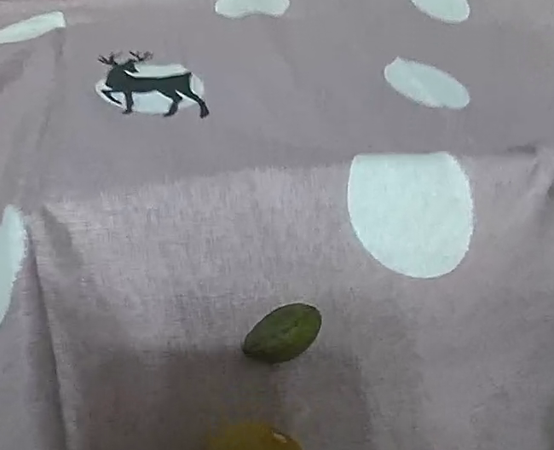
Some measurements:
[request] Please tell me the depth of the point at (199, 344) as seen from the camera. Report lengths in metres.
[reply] 0.179 metres
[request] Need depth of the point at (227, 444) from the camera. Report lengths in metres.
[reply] 0.136 metres
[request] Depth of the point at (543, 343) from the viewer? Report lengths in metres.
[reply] 0.202 metres
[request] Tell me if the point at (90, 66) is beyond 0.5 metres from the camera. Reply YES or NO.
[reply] NO
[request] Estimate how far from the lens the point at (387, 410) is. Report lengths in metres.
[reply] 0.173 metres
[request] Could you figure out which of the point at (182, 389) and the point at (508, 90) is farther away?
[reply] the point at (508, 90)
